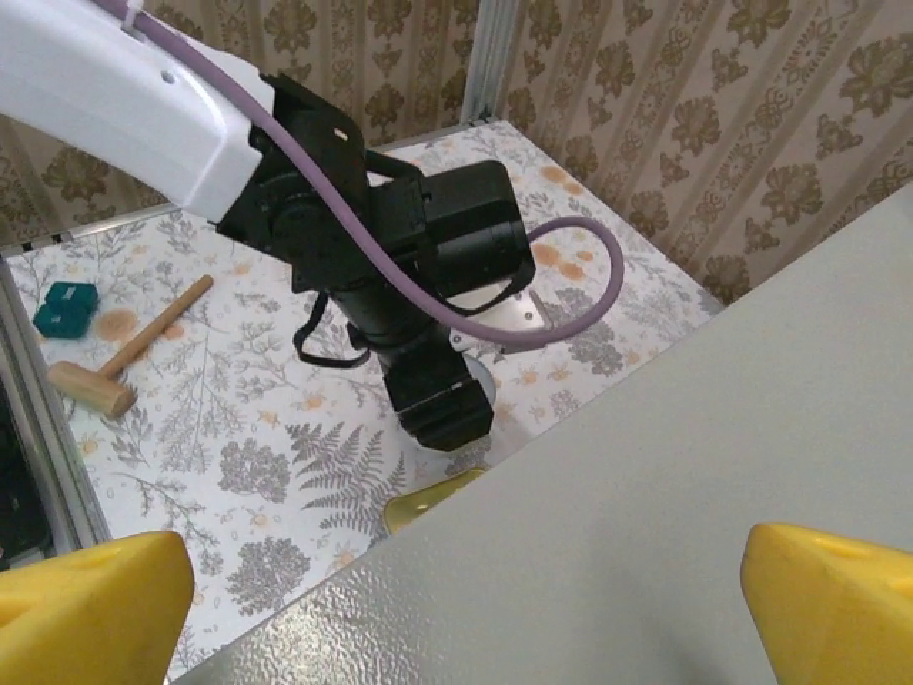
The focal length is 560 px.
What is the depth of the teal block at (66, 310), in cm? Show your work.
Physical span ≈ 6.0 cm
Edge pixels: (53, 337), (81, 283)
Span in the image = √((81 - 53)² + (337 - 283)²) = 61 px
Depth = focal length × physical span / span in the image = 560 × 6.0 / 61 = 55.1 cm
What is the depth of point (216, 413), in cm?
52.0
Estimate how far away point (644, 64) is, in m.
0.698
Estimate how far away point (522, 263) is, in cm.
32.4
